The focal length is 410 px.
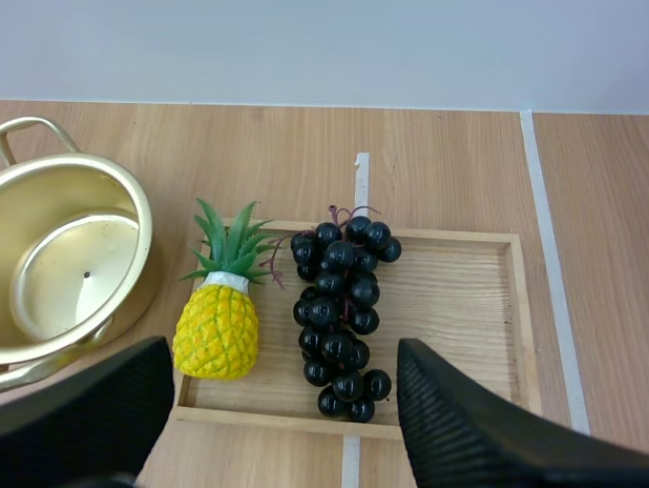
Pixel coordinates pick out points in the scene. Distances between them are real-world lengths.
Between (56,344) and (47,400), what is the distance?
222 millimetres

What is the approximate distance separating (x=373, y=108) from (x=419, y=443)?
378 mm

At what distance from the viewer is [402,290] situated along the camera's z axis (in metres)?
0.331

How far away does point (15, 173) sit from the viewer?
1.064 ft

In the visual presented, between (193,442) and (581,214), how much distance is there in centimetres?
37.3

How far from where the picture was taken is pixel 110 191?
0.353m

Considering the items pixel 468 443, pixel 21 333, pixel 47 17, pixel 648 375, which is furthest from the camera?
pixel 47 17

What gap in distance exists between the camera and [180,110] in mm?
437

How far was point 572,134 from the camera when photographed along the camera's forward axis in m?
0.394

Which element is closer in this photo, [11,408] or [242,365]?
[11,408]

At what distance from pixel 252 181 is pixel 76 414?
1.090 ft

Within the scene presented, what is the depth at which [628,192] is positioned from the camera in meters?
0.364

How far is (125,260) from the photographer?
1.165 feet

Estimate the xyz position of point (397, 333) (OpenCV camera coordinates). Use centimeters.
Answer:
(5.7, 7.0, 31.7)

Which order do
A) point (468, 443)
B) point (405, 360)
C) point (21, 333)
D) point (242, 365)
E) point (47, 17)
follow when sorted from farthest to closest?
point (47, 17), point (21, 333), point (242, 365), point (405, 360), point (468, 443)

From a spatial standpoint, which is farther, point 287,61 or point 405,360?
point 287,61

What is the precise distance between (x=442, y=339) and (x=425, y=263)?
6.3cm

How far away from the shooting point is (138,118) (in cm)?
43.6

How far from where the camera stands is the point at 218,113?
43.2cm

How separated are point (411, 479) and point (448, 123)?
31.8 cm

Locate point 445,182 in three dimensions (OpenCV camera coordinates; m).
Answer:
(0.113, -0.058, 0.380)

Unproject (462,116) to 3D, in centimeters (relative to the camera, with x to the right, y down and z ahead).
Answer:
(14.0, -12.9, 41.1)

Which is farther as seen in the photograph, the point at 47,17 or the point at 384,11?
the point at 47,17
